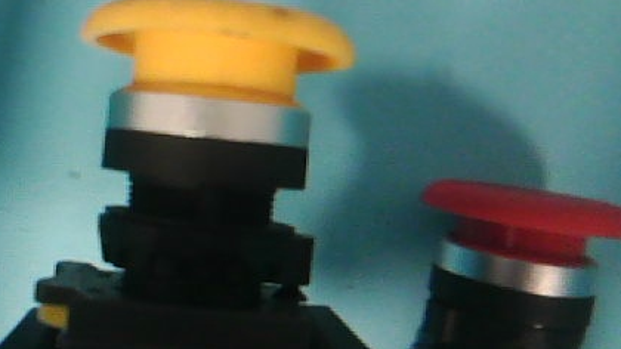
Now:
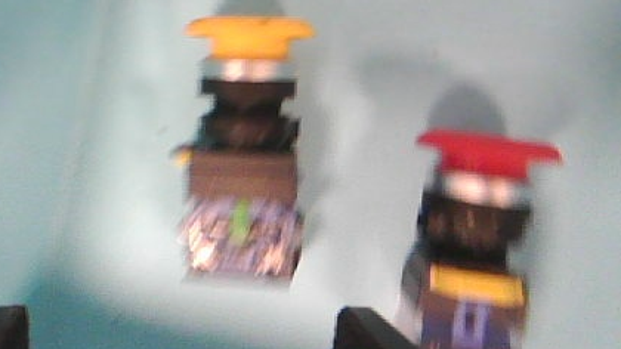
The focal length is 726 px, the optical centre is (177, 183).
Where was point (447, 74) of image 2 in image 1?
[463, 102]
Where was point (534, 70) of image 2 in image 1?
[585, 97]
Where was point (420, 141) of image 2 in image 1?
[429, 200]
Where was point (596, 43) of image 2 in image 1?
out of view
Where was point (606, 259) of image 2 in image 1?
out of view
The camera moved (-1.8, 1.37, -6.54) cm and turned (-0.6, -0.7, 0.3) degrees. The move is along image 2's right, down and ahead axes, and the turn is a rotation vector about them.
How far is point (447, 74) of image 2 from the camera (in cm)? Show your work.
Same point in image 1: (463, 102)
Lens distortion: small
Without the rotation = (463, 102) rotated by (0.6, 0.7, -0.3) degrees = (473, 92)
Disparity in x = 473 - 447 = 26 px
Pixels from centre = 473 - 177 = 296 px
Depth = (focal length × move right - pixels from centre × move ahead) / disparity = (726 × (-1.8) - 296 × (-6.54)) / 26 = (-1306.8 - (-1935.84)) / 26 = 629.04 / 26 = 24.2 cm
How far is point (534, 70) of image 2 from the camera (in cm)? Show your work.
Same point in image 1: (585, 97)
Lens distortion: small
Without the rotation = (585, 97) rotated by (0.6, 0.7, -0.3) degrees = (597, 86)
Disparity in x = 597 - 534 = 63 px
Pixels from centre = 597 - 177 = 420 px
Depth = (focal length × move right - pixels from centre × move ahead) / disparity = (726 × (-1.8) - 420 × (-6.54)) / 63 = (-1306.8 - (-2746.8)) / 63 = 1440 / 63 = 22.9 cm
